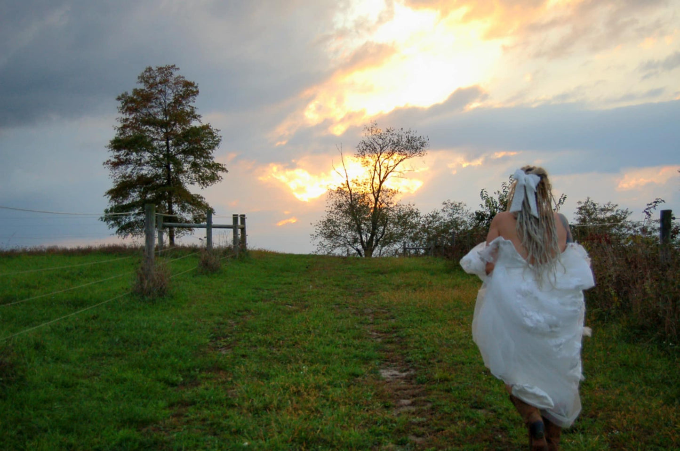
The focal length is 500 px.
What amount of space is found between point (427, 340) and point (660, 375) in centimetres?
293

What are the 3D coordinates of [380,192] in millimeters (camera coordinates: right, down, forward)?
(3207, -2562, 39156)

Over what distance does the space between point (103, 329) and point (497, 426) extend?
580cm

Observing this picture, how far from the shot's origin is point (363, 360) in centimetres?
656

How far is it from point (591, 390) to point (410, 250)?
29201 millimetres

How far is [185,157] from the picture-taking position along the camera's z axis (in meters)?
28.0

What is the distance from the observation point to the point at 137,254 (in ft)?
55.1

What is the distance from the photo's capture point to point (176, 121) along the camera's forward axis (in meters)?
27.7

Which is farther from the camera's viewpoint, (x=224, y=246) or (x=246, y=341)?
(x=224, y=246)

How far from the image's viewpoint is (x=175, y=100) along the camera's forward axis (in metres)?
28.4

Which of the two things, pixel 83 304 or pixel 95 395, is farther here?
pixel 83 304

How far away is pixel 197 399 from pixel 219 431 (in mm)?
861

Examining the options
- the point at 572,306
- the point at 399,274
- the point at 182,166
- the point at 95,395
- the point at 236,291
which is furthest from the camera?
the point at 182,166

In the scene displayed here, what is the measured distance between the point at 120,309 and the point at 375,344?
461 cm

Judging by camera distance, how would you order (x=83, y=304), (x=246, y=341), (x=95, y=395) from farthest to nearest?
(x=83, y=304), (x=246, y=341), (x=95, y=395)

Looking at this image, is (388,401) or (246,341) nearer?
(388,401)

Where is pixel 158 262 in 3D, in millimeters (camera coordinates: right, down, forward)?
(-3723, 759, 10273)

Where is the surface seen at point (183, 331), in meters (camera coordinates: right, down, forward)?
(-2.43, 1.64, 7.75)

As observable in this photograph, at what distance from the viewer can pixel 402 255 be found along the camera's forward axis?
3028 centimetres

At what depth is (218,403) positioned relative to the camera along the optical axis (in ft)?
16.4

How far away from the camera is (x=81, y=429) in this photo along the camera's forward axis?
430 cm

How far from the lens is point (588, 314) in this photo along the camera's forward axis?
8.37 metres

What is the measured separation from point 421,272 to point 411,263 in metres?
3.30
